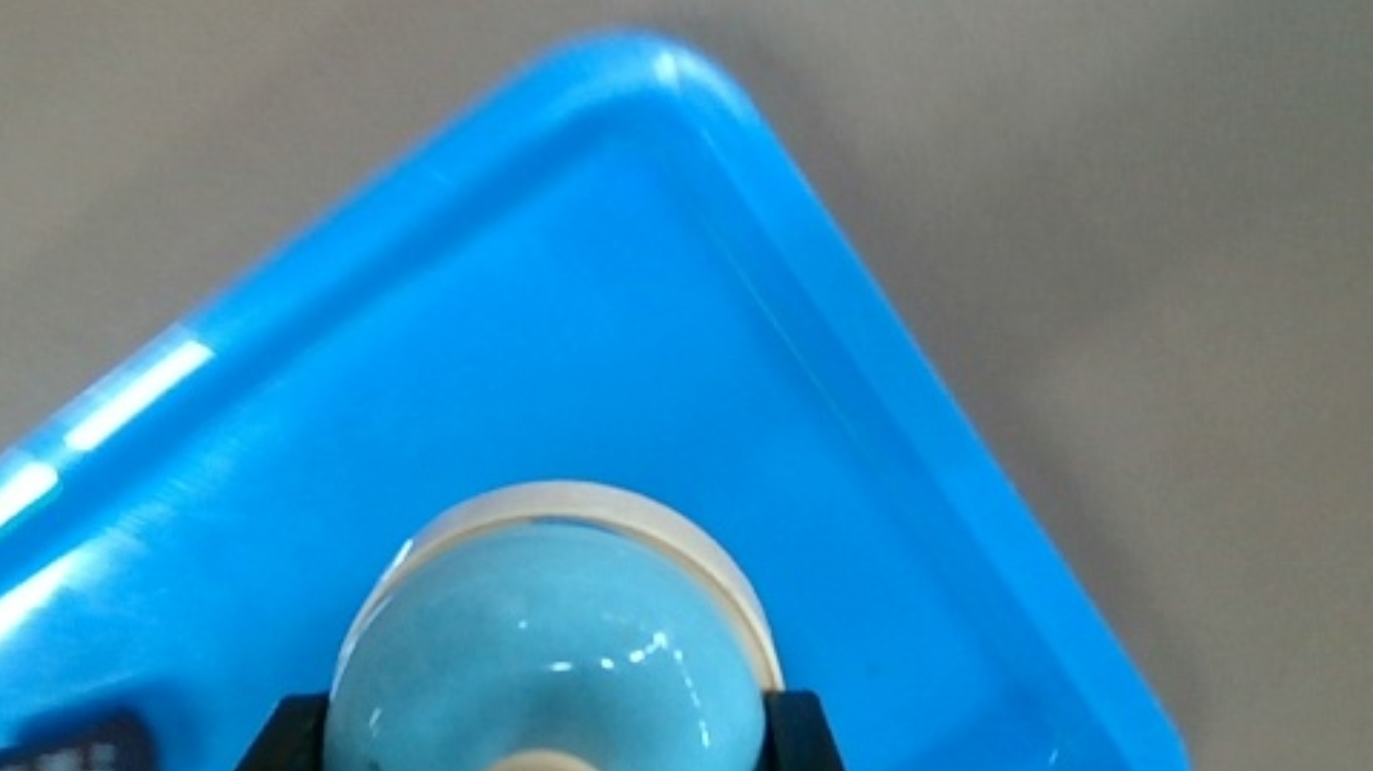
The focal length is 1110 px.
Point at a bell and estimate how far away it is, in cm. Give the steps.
Location: (548, 746)
Opposite edges: (327, 708), (759, 764)
Span in the image = sqrt((759 - 327)^2 + (764 - 708)^2) = 436 px
Actual span ≈ 5.3 cm
Distance = focal length * actual span / span in the image = 1110 * 5.3 / 436 = 13.5 cm
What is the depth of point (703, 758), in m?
0.13
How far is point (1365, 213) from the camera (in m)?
0.29
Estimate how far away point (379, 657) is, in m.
0.13
